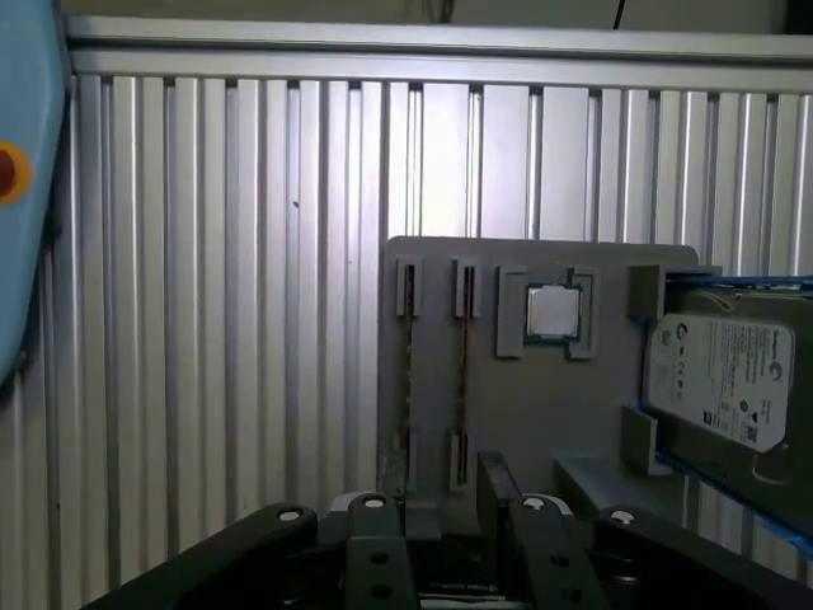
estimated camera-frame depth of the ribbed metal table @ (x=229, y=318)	33 cm.
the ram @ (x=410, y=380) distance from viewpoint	32 cm.
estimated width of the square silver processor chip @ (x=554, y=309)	3 cm.
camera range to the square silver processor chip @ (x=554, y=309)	31 cm.
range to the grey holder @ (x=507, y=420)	33 cm.
